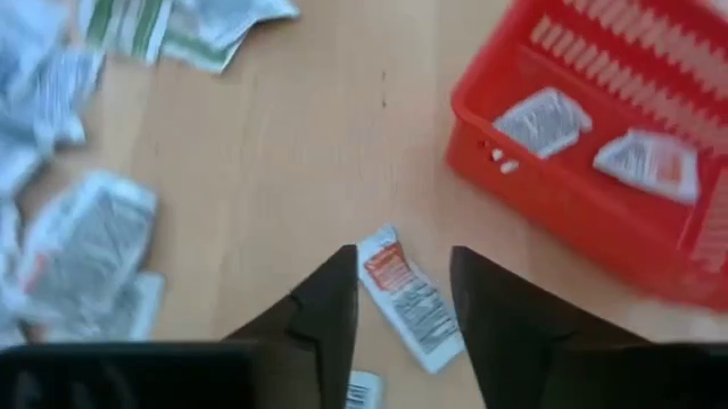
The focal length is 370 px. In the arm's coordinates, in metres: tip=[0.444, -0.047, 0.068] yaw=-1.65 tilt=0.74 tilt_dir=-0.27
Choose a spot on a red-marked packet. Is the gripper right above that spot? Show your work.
Red-marked packet: at (411, 301)
Where the gripper would land: (364, 295)
Error right in the picture ≈ 0.021 m
Error up in the picture ≈ -0.001 m
Picture right, in the arm's axes = (cos(yaw), sin(yaw)) = (cos(-1.65), sin(-1.65)) = (-0.079, -0.997)
Picture up, in the arm's axes = (-sin(yaw), cos(yaw)) = (0.997, -0.079)
Move = error right × picture right + error up × picture up = 0.021 × (-0.079, -0.997) + (-0.001) × (0.997, -0.079) = (-0.003, -0.021) m
Target = tip + move = (0.444, -0.047) + (-0.003, -0.021) = (0.441, -0.068) m
Distance to move = √((-0.003)² + (-0.021)²) = 0.021 m
Lined up (within 0.02 m)? 0.021 ≥ 0.02, so no
